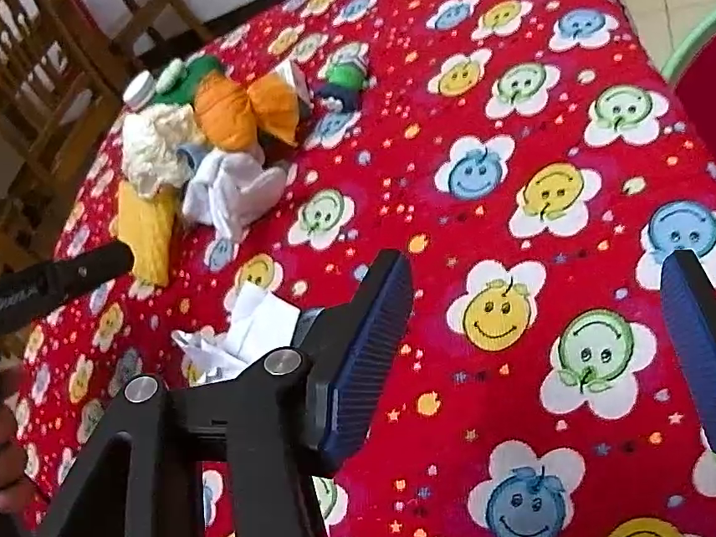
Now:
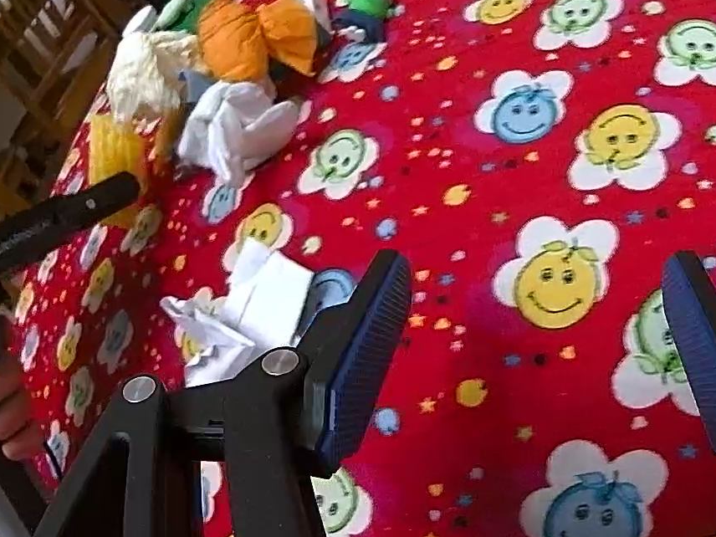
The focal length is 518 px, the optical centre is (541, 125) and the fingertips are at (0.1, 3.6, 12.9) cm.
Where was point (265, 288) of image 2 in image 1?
[261, 323]
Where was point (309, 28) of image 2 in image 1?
[292, 103]
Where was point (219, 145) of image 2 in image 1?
[219, 206]
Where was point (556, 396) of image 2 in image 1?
[495, 405]
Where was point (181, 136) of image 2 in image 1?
[184, 199]
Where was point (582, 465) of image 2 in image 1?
[516, 461]
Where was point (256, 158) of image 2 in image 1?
[251, 216]
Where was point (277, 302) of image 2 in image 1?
[271, 335]
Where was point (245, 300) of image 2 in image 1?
[243, 334]
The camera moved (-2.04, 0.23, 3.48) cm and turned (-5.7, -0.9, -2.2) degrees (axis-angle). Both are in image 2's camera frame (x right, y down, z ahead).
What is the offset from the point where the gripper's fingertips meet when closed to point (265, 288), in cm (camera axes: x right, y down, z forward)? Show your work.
Same point in image 1: (261, 323)
Lens distortion: too large to triangulate
Depth ≈ 16.7 cm
Right of the camera ≈ -10.3 cm
Down from the camera ≈ 6.1 cm
Offset = (right, down, depth) − fingertips = (-10.3, 6.1, 16.7) − (0.1, 3.6, 12.9) = (-10.4, 2.5, 3.8) cm
Between the fingers? no
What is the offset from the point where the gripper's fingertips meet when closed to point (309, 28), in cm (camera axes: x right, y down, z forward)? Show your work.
Same point in image 1: (292, 103)
Lens distortion: too large to triangulate
Depth ≈ 24.7 cm
Right of the camera ≈ -12.1 cm
Down from the camera ≈ -5.0 cm
Offset = (right, down, depth) − fingertips = (-12.1, -5.0, 24.7) − (0.1, 3.6, 12.9) = (-12.2, -8.6, 11.8) cm
Between the fingers? no
